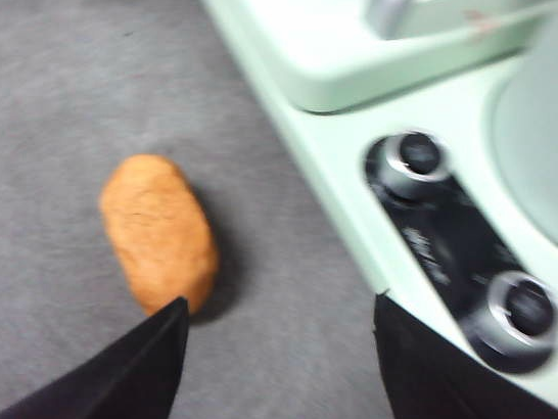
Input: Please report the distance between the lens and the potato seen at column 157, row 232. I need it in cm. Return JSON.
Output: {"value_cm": 23.6}
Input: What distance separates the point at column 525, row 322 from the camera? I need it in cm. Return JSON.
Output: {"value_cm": 20.2}
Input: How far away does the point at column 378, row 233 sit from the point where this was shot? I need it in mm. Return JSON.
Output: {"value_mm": 235}
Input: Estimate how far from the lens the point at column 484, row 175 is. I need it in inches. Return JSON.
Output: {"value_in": 10.2}
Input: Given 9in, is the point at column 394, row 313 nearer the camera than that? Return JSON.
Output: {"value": true}
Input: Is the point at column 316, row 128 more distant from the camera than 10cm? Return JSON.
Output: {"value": true}
